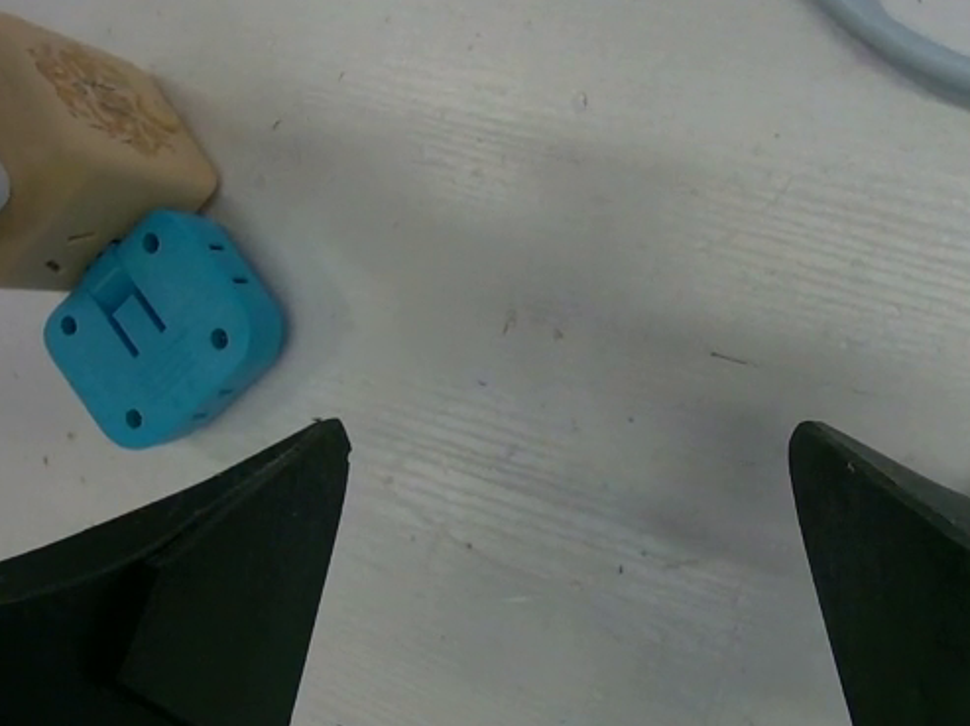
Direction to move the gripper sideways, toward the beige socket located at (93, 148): left.
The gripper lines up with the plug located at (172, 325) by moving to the left.
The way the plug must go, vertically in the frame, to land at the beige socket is up.
